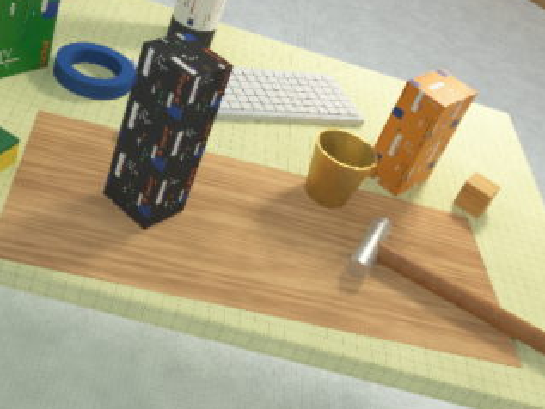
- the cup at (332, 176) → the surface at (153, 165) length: 26.4 centimeters
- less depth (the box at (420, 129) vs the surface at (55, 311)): The box at (420, 129)
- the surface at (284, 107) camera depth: 120.3 centimeters
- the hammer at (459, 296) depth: 98.6 centimeters
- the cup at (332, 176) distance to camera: 103.1 centimeters
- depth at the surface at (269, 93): 121.9 centimeters
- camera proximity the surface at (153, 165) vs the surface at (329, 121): The surface at (153, 165)
